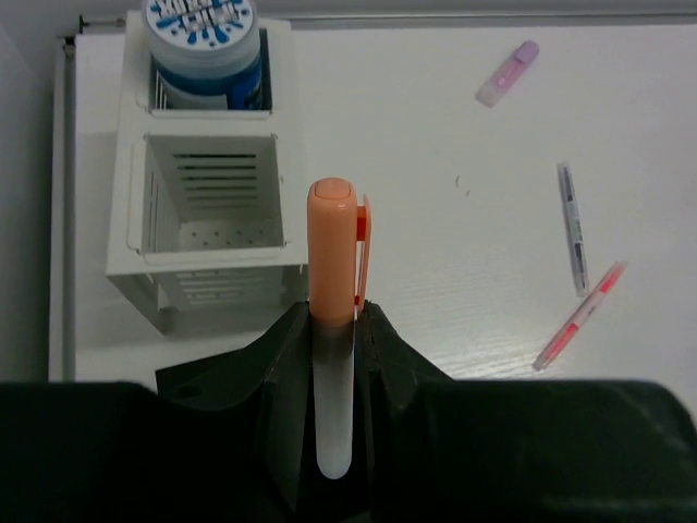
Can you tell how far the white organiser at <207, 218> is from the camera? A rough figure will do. 13 in
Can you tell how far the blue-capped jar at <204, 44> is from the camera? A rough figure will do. 9 in
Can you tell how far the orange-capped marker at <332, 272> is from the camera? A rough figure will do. 5 in
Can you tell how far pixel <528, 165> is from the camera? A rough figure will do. 18 in
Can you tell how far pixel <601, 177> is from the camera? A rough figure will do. 18 in
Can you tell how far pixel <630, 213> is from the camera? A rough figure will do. 18 in
